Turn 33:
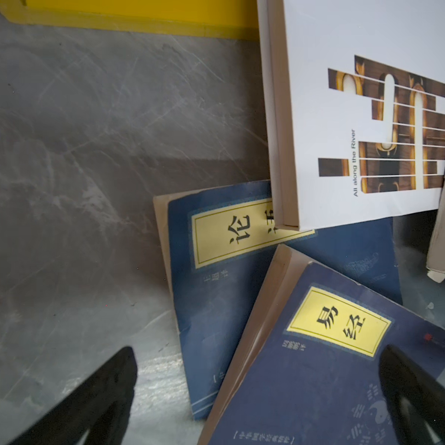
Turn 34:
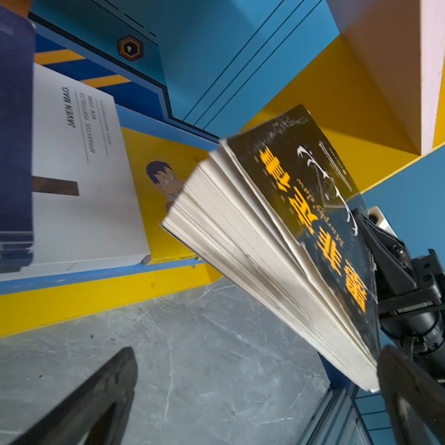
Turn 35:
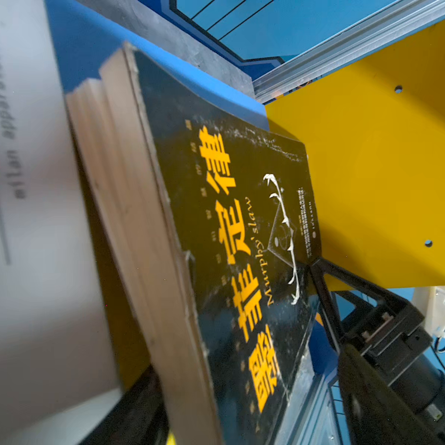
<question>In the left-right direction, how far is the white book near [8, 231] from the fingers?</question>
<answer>left 2.5 inches</answer>
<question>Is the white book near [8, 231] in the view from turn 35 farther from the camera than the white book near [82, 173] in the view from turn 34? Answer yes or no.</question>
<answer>no</answer>
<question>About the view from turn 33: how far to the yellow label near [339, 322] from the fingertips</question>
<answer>approx. 4.0 inches</answer>
